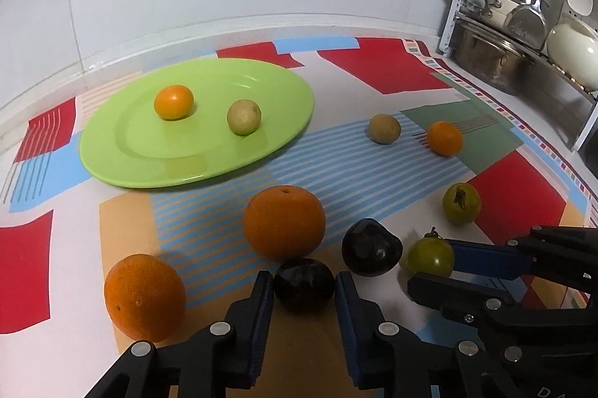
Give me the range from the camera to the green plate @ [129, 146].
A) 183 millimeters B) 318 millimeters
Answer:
A)
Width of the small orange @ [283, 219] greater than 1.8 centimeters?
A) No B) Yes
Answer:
B)
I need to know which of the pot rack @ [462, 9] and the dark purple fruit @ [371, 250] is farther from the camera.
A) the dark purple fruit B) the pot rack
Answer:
B)
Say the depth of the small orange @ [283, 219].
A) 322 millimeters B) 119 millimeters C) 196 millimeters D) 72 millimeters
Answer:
B)
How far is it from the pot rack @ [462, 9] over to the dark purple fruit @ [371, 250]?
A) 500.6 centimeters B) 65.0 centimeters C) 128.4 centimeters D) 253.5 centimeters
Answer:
B)
